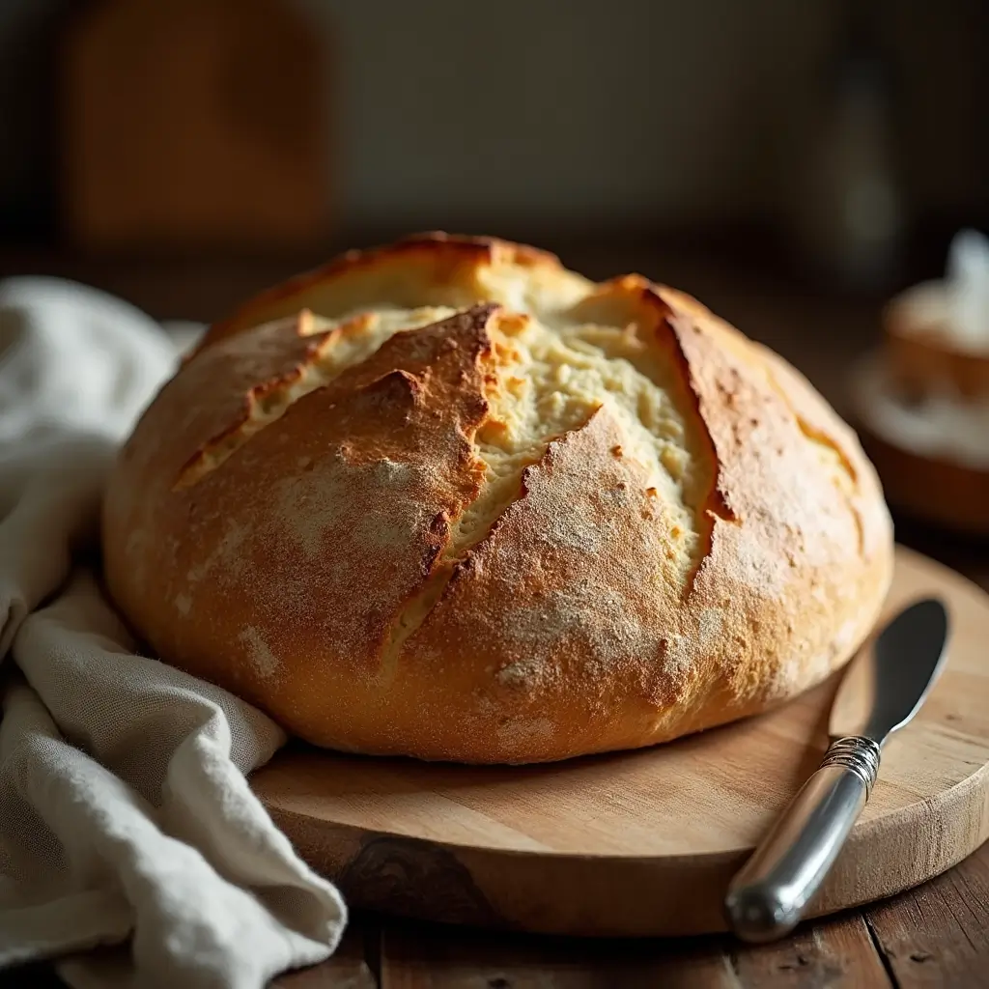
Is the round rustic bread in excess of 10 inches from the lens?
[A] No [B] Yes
[B]
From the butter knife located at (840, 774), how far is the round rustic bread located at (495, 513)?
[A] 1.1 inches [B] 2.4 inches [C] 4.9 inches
[C]
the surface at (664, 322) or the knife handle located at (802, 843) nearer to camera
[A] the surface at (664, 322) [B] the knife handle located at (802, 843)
[B]
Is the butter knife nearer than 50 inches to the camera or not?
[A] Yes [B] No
[A]
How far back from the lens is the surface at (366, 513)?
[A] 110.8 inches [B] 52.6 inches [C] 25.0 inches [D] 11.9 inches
[C]
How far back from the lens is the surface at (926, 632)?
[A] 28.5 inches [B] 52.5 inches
[A]
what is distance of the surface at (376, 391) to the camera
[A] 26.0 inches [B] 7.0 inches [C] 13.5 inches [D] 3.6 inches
[A]
